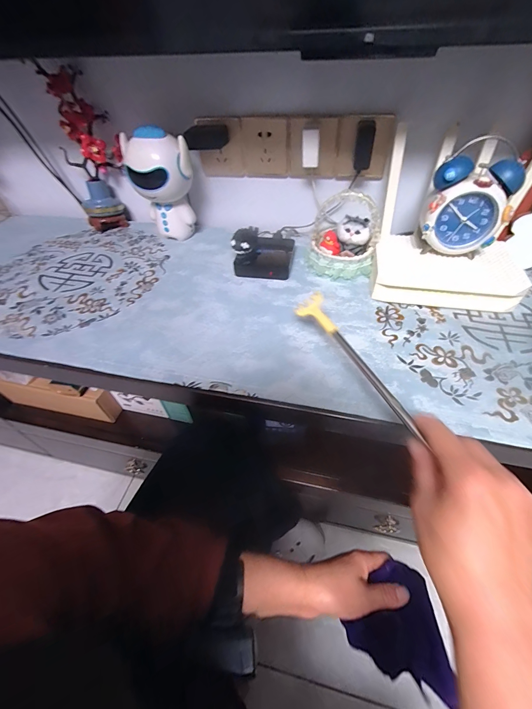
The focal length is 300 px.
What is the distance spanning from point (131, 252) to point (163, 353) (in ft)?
0.952

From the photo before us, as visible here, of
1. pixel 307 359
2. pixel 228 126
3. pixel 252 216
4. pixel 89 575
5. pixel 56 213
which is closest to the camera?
pixel 89 575

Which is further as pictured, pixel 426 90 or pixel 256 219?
pixel 256 219

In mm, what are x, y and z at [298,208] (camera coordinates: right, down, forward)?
(65, -290, 593)

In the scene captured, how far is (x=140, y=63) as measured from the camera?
1.356 ft

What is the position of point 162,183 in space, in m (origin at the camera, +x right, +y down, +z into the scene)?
(-0.175, -0.290, 0.506)

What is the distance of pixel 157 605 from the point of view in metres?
0.279

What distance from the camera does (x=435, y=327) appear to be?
0.425 metres

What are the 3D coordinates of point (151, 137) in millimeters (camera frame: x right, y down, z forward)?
(-185, -349, 481)

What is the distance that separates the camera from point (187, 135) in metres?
0.507

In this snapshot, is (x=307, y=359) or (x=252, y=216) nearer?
(x=307, y=359)

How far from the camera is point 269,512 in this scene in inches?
17.06

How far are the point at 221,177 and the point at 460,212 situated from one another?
1.370ft

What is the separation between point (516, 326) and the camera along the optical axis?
0.428 meters

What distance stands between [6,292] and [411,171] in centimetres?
72.0

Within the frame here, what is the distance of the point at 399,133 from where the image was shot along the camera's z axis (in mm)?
443

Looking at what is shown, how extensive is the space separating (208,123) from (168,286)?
0.288m

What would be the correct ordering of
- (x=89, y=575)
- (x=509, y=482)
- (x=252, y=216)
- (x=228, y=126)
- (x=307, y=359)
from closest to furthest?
(x=509, y=482) < (x=89, y=575) < (x=307, y=359) < (x=228, y=126) < (x=252, y=216)

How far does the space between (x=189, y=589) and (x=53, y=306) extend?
1.492 feet

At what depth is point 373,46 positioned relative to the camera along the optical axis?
1.048 feet

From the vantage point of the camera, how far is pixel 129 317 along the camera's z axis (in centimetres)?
46.0

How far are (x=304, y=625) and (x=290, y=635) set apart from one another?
0.032 meters

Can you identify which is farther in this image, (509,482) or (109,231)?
(109,231)
